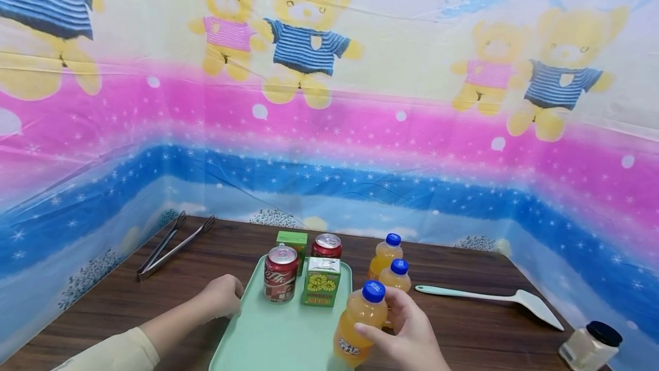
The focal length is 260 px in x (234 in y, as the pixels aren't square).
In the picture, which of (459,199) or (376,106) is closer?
(376,106)

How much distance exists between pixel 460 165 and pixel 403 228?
26.0cm

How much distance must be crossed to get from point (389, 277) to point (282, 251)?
8.19 inches

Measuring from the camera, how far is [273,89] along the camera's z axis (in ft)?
2.068

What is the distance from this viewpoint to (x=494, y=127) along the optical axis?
0.678 meters

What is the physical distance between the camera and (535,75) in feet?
2.136

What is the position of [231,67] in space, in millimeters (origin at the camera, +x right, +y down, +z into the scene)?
(-243, -314, 608)

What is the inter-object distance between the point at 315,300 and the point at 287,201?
0.330 m

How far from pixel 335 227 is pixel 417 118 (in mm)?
414

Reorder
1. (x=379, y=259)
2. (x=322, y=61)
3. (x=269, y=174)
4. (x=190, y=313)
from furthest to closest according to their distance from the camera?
(x=269, y=174) > (x=322, y=61) > (x=379, y=259) > (x=190, y=313)

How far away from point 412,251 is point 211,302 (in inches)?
22.62

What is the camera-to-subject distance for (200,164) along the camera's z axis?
70.3cm

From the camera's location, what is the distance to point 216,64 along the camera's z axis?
0.605 meters

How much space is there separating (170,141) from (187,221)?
0.805ft

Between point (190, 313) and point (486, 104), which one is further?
point (486, 104)

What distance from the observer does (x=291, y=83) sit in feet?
2.071

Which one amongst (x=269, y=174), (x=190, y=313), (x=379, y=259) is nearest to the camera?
(x=190, y=313)

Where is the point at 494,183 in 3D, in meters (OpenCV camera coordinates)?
(0.454, -0.012, 0.731)

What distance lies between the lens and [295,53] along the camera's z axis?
61.4cm

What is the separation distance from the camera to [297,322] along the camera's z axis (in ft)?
1.582

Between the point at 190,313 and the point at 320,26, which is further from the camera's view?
the point at 320,26

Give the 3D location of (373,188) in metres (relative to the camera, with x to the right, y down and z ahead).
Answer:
(0.115, 0.004, 0.751)

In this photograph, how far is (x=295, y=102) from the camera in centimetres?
65.1
